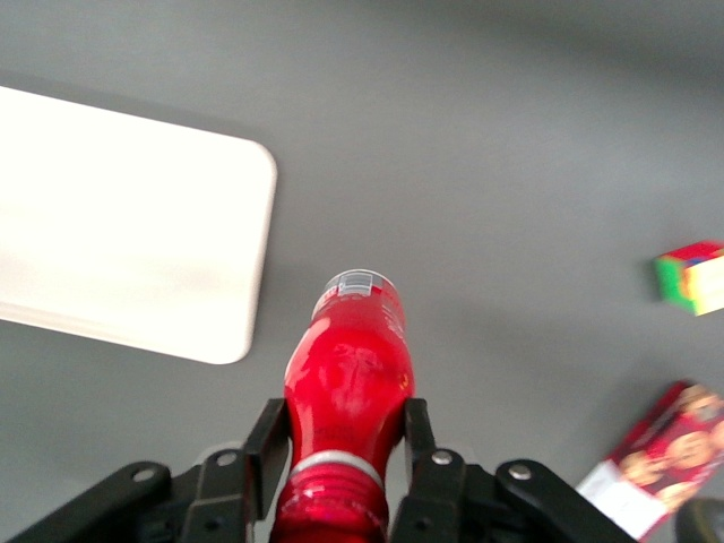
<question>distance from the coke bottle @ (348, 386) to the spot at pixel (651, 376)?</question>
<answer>about 544 millimetres</answer>
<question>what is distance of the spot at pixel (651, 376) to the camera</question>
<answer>about 542 millimetres</answer>
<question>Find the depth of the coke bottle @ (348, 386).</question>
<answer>about 146 millimetres</answer>
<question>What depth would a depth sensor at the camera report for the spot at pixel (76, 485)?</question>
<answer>about 588 millimetres</answer>
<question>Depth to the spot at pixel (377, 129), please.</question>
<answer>about 474 millimetres</answer>
